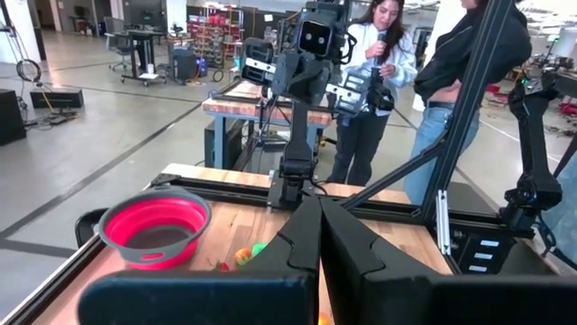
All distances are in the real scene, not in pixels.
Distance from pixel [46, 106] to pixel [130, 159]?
2.0m

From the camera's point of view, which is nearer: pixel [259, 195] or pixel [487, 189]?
pixel [259, 195]

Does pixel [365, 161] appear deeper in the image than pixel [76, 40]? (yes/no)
no

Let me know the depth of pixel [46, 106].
3.7m

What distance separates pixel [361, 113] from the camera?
1.9m

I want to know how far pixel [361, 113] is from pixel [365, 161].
0.4m

